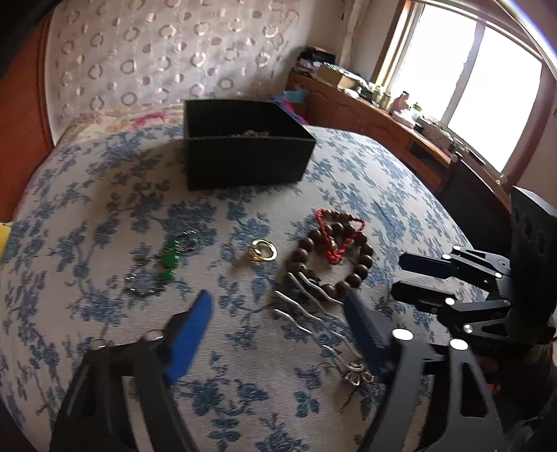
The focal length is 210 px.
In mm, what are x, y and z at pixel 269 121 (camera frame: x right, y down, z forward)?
(-12, -164, 274)

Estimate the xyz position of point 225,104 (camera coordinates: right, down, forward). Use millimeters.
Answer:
(-70, -174, 239)

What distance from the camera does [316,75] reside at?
155.2 cm

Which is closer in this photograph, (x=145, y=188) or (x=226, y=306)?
(x=226, y=306)

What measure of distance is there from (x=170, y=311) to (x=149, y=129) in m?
0.287

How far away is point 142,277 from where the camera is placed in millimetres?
129

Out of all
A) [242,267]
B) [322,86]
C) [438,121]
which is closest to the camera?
[242,267]

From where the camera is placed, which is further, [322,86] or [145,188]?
[322,86]

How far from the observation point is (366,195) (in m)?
0.265

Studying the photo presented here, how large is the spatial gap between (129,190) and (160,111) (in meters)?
1.149

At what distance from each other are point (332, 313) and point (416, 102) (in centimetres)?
179.8

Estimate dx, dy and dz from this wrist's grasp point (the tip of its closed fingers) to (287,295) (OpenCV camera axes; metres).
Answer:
(0.007, 0.008, 0.019)

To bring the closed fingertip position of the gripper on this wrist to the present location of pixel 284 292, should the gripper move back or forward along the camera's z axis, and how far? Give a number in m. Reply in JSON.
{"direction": "forward", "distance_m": 0.020}

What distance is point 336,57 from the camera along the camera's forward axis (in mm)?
1526

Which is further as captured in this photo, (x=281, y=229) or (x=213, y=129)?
(x=213, y=129)

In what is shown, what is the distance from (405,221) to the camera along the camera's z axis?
0.255m

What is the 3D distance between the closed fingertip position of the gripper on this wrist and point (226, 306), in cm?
3.6

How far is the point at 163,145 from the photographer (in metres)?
0.235

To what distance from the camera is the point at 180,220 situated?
0.169 metres

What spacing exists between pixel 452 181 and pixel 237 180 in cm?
83.8

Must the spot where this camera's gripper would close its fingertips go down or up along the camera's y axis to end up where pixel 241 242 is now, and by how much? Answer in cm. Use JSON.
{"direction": "up", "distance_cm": 3.0}

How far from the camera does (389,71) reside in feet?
4.443

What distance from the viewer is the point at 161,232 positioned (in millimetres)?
156

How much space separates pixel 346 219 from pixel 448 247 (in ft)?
0.645

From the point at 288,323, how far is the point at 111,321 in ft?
0.402

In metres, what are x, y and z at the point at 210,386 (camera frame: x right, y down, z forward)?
(-0.040, 0.088, 0.098)

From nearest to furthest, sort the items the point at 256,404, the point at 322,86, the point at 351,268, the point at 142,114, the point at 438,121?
the point at 256,404 → the point at 351,268 → the point at 142,114 → the point at 438,121 → the point at 322,86
